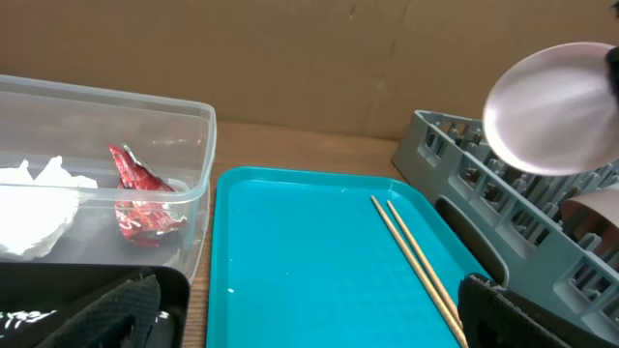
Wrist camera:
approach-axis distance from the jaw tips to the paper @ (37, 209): 11 cm
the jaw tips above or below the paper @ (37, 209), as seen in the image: Below
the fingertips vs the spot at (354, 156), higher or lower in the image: Lower
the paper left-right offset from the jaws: Left 18 cm
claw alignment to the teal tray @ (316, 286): Right 1 cm, then down 16 cm
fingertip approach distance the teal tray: 16 cm
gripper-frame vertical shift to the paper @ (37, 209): Down 4 cm
